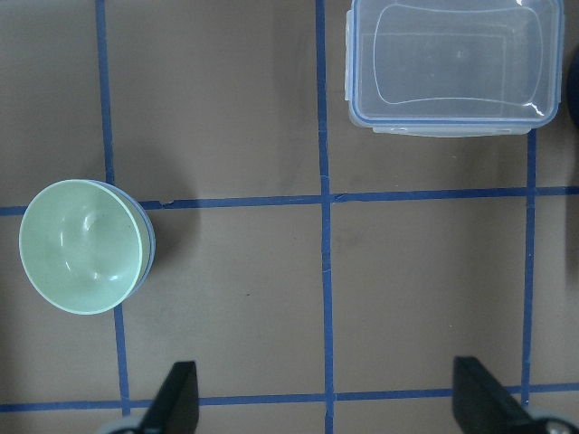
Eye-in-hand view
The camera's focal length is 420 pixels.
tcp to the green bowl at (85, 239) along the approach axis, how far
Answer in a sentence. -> The gripper's remaining advance to be level with the green bowl at (85, 239) is 31.6 cm.
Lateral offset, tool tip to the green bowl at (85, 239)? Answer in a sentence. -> The lateral shift required before the jaws line up with the green bowl at (85, 239) is 24.6 cm left.
